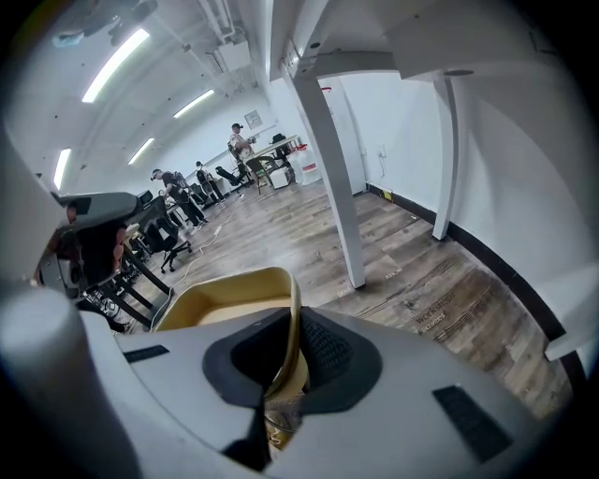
- Say which is more distant from the camera: the spot at pixel <337, 307> or the spot at pixel <301, 204>.
- Of the two, the spot at pixel <337, 307> and the spot at pixel <301, 204>, the farther is the spot at pixel <301, 204>.
- Who's closer to the camera, the spot at pixel <384, 133> or the spot at pixel <299, 200>?
- The spot at pixel <384, 133> and the spot at pixel <299, 200> differ in depth, and the closer of them is the spot at pixel <384, 133>.
- Depth ordering question: the spot at pixel <413, 304> in front of the spot at pixel <348, 150> relative to the camera?
- Yes.
